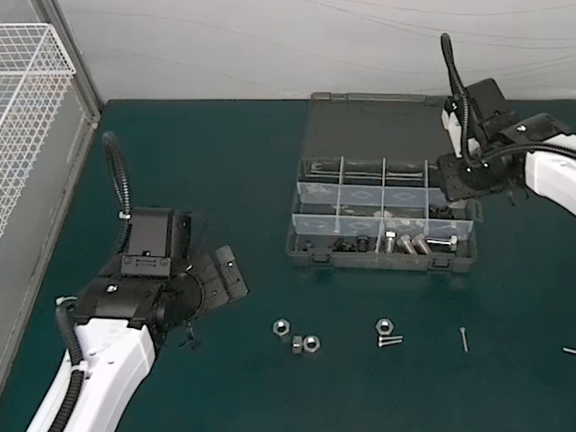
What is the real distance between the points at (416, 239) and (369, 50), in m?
0.381
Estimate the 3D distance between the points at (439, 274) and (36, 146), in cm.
61.0
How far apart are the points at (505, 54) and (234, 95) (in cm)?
54.7
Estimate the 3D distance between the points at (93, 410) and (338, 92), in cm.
87.3
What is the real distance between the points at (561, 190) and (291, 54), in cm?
68.4
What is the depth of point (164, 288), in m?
0.585
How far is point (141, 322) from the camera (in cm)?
54.6
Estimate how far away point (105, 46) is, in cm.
118.2
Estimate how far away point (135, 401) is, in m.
0.538
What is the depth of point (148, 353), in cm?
55.3
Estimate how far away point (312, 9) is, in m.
1.110
